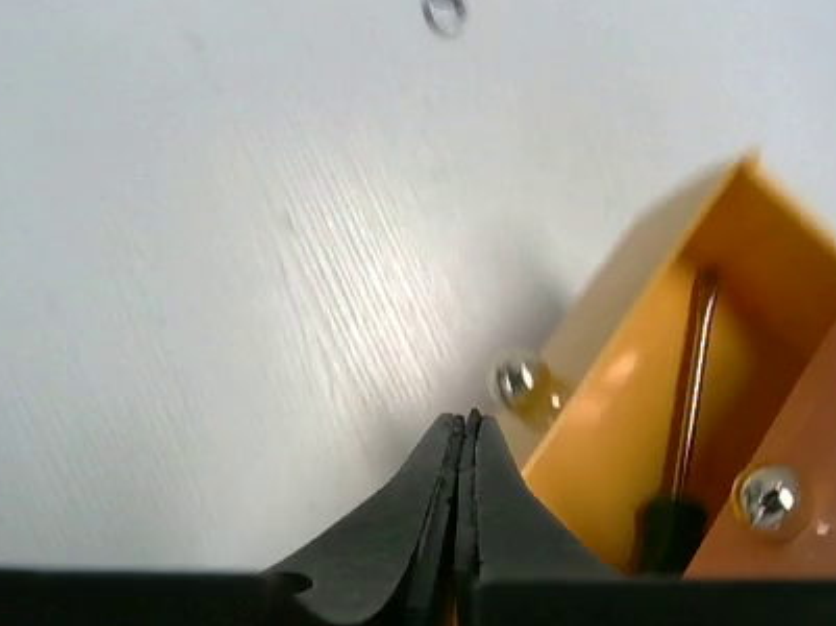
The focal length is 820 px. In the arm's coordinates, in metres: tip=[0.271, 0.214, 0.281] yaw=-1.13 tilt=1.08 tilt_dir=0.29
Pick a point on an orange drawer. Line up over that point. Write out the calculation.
Orange drawer: pixel (761, 276)
Going straight down, the gripper lands at: (339, 465)
Offset right in the picture ≈ 0.156 m
Offset up in the picture ≈ 0.076 m
Picture right, in the arm's axes = (cos(yaw), sin(yaw)) = (cos(-1.13), sin(-1.13)) = (0.427, -0.904)
Picture up, in the arm's axes = (-sin(yaw), cos(yaw)) = (0.904, 0.427)
Move = offset right * picture right + offset up * picture up = 0.156 * (0.427, -0.904) + 0.076 * (0.904, 0.427) = (0.135, -0.109) m
New position = tip + move = (0.271, 0.214) + (0.135, -0.109) = (0.406, 0.105) m
Distance to move = sqrt(0.135^2 + (-0.109)^2) = 0.174 m
Lined up to begin with (within 0.02 m)? 0.174 >= 0.02, so no
